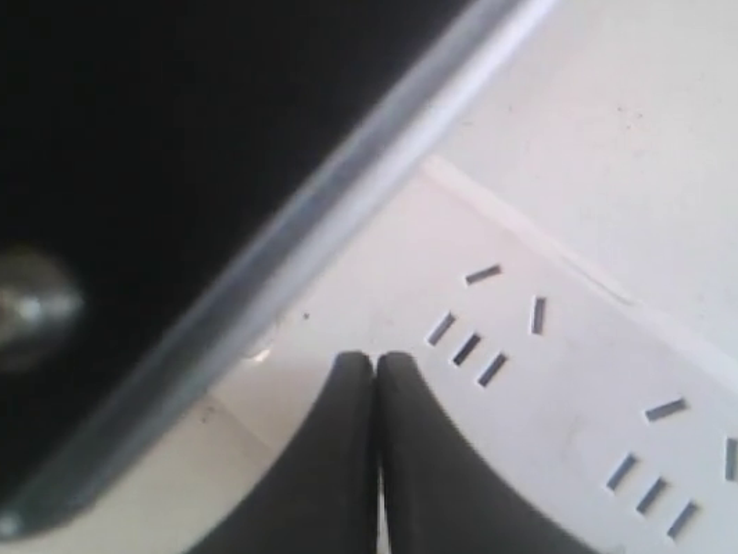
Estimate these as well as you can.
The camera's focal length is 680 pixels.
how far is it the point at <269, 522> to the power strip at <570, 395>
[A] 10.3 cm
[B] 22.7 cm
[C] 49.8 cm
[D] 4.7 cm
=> A
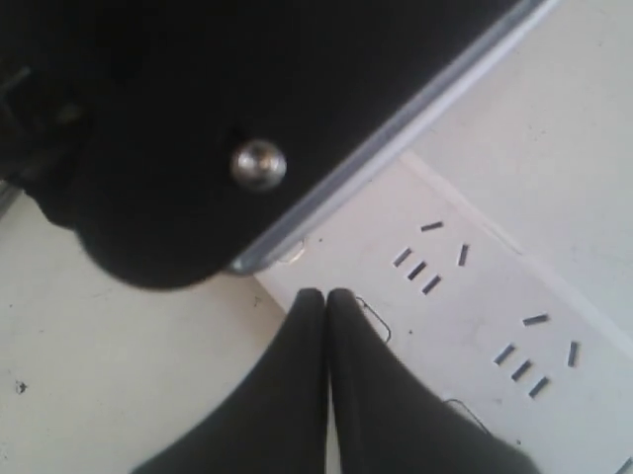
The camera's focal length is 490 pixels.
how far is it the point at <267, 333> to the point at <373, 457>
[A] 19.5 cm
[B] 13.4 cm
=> B
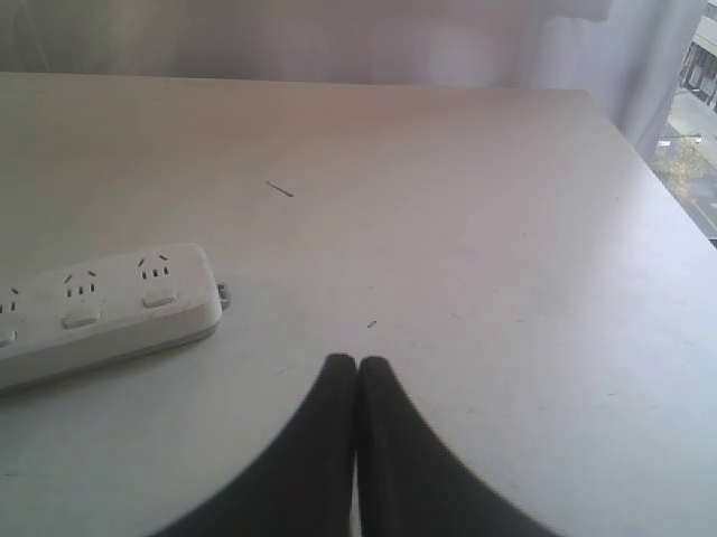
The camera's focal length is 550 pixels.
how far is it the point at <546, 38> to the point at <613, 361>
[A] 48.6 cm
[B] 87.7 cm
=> A
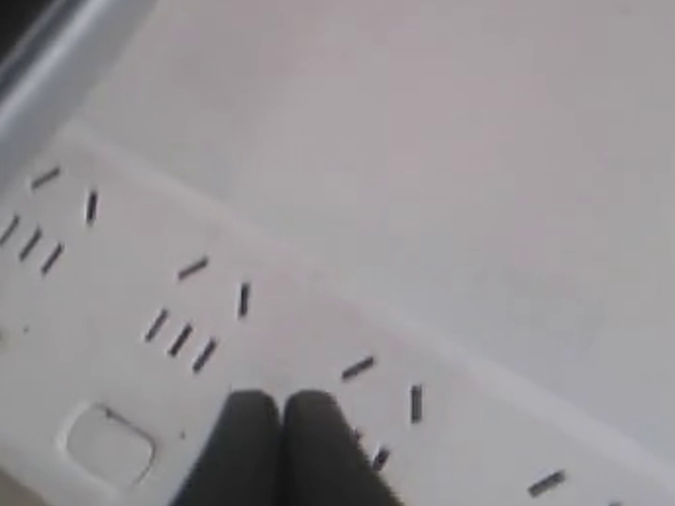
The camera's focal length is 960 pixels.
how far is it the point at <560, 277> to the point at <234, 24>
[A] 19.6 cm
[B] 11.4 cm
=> B
